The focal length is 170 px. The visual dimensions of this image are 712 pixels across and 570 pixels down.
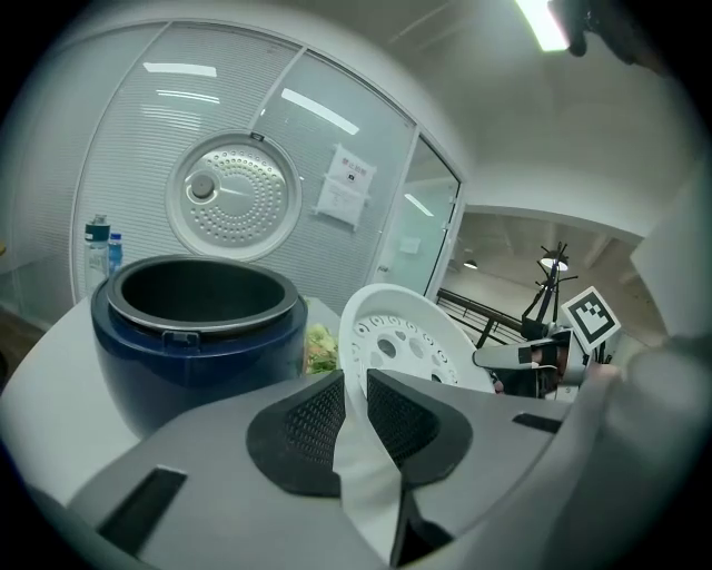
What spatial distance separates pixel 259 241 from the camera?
1.034 feet

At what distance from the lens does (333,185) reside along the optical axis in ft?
3.210

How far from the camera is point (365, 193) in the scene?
1.109 m

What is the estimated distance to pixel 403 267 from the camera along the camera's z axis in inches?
80.65

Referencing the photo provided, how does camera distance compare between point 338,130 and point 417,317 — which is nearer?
point 417,317

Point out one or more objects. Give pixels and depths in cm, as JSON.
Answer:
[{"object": "notice", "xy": [347, 184], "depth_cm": 102.0}]

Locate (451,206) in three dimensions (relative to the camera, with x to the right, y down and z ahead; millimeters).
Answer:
(1147, -960, 1720)

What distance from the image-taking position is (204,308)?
246 mm

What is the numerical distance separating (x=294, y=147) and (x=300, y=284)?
0.867 meters

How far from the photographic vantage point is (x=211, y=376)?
0.107 metres

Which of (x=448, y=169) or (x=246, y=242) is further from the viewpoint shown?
(x=448, y=169)

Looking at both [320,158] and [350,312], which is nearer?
[350,312]

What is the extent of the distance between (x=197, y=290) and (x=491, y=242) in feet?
19.043

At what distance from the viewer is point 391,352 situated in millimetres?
167

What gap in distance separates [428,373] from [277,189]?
412 millimetres

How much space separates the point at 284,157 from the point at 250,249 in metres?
0.203

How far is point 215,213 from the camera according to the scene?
0.251 metres

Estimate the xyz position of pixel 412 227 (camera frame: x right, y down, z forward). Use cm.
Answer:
(58.8, -60.8, 160.4)
